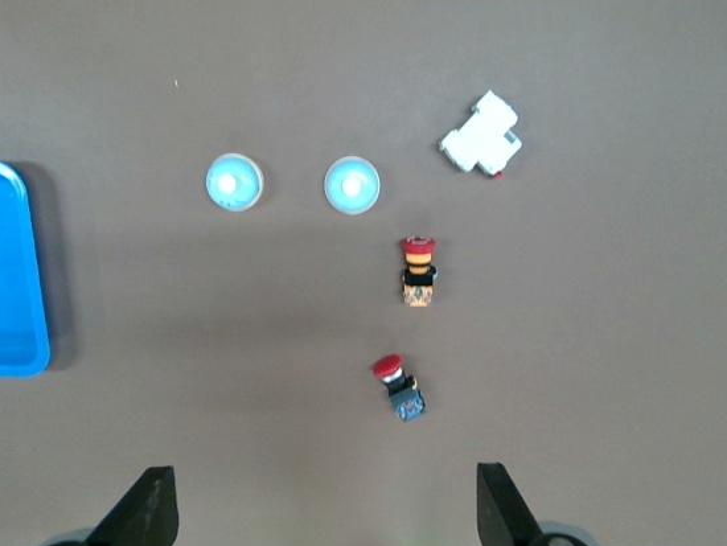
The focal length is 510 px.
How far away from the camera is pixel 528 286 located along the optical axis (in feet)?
2.04

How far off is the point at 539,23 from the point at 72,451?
79.4 cm

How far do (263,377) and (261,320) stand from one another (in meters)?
0.08

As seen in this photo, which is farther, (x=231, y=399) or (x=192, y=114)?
(x=231, y=399)

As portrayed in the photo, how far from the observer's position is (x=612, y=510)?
685mm

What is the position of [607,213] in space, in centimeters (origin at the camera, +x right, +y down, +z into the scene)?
(28.5, -6.9, 59.9)

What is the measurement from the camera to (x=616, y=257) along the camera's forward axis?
24.02 inches

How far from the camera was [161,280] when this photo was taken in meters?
0.63

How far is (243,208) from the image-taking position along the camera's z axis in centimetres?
59.1

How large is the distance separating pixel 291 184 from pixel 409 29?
0.701 ft

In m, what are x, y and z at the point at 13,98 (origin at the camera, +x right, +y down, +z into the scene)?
(-0.404, -0.202, 0.588)

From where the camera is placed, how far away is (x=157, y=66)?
57.8cm

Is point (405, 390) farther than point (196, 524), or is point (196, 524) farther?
point (196, 524)

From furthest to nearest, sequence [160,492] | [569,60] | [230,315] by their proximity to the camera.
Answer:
[230,315]
[569,60]
[160,492]

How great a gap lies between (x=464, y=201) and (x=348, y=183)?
0.14m

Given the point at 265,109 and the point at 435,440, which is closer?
the point at 265,109

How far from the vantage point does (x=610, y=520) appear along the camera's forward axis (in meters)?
0.69

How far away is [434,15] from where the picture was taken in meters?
0.56

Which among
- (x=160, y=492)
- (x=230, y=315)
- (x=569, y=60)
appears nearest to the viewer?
(x=160, y=492)

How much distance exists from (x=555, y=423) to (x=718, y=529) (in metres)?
0.28

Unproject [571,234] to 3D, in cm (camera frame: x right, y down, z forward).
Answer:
(24.6, -4.5, 60.6)

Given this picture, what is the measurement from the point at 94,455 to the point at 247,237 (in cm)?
37.9

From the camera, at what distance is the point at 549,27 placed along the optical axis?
558 millimetres
